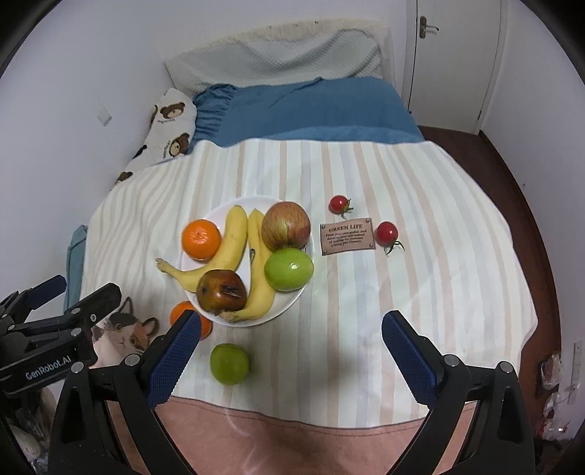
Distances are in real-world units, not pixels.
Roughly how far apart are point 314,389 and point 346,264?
0.529 ft

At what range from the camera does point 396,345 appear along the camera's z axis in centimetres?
8.7

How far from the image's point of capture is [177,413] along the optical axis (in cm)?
23.4

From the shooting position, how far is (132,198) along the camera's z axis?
0.401 meters

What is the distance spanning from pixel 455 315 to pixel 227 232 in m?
0.333

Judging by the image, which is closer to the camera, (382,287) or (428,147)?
(382,287)

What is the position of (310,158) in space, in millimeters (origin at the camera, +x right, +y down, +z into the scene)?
(36, -161, 389)

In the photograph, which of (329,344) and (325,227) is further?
(325,227)

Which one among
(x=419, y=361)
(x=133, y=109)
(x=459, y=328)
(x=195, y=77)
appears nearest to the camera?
(x=419, y=361)

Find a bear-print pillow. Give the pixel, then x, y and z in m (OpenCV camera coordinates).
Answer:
[170,124], at (-0.666, -0.681, 0.993)

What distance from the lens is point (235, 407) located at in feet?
0.791

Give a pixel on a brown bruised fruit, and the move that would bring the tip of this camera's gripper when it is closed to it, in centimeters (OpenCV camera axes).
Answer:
(221, 291), offset (-8.2, 1.5, 12.5)

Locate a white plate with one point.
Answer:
(219, 212)

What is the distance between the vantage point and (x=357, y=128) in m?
0.416

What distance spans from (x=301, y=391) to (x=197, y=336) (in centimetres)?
19.5

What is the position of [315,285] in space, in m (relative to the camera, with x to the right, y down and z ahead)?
(0.032, 0.049, 0.289)

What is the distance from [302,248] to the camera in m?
0.313

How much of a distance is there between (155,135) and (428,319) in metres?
1.382

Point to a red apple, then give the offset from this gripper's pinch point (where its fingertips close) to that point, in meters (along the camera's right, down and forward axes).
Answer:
[286, 227], offset (-0.006, -0.061, 0.146)

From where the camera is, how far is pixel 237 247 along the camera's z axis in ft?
1.068

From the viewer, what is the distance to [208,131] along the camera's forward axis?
105.0 centimetres

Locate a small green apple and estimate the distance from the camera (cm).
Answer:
[229, 364], 25.9 cm

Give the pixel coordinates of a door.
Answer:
(453, 59)
